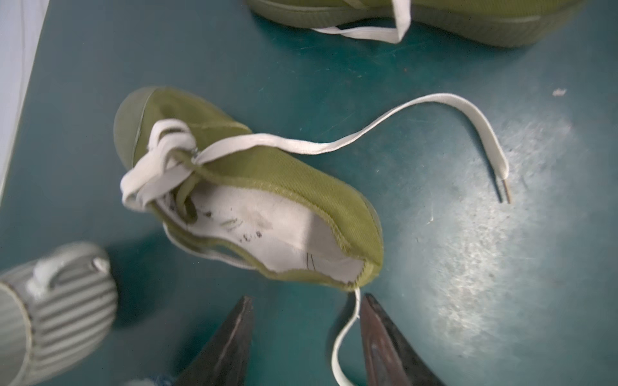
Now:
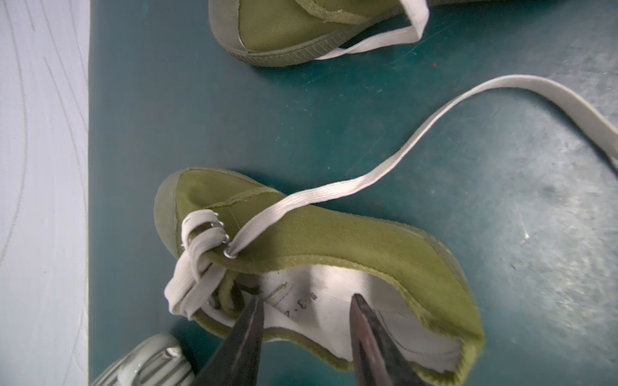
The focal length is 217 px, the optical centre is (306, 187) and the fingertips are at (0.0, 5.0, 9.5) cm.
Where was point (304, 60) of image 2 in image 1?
[304, 25]
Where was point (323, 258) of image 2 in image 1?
[278, 188]
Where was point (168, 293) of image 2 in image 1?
[125, 182]
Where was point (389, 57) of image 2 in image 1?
[374, 51]
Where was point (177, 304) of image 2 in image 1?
[134, 191]
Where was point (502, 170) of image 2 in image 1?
[429, 167]
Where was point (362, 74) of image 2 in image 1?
[349, 57]
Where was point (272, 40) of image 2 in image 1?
out of view
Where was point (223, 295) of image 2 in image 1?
[181, 196]
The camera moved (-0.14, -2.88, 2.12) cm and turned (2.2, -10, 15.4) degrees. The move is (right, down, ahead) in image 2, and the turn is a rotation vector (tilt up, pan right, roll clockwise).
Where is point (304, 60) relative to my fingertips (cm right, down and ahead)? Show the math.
In image 1: (304, 25)
Lens distortion: small, but non-square pixels can throw off triangulation
Depth ≈ 16.4 cm
Right of the camera ≈ -0.1 cm
Down from the camera ≈ -9.0 cm
Offset = (right, down, depth) - fingertips = (-0.1, -9.0, 16.4) - (0.0, 5.0, 9.5) = (-0.1, -14.0, 6.9) cm
Would the fingertips close on that exact spot? no
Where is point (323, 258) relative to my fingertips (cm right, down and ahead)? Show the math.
In image 1: (278, 188)
Lens distortion: small
With the camera's turn undone = (278, 188) rotated by (-2.2, 10, -15.4) degrees = (318, 199)
Disparity in y = 199 - 258 = -59 px
Pixels from centre = 199 - 187 = 12 px
Depth = (focal length × move down - pixels from centre × move ahead) / disparity = (217 × (-2.88) - 12 × 2.12) / (-59) = (-624.96 - 25.44) / (-59) = -650.4 / (-59) = 11.0 cm
Right of the camera ≈ 0.9 cm
Down from the camera ≈ 3.4 cm
Offset = (right, down, depth) - fingertips = (0.9, 3.4, 11.0) - (0.0, 5.0, 9.5) = (0.9, -1.6, 1.5) cm
Would the fingertips close on that exact spot? no
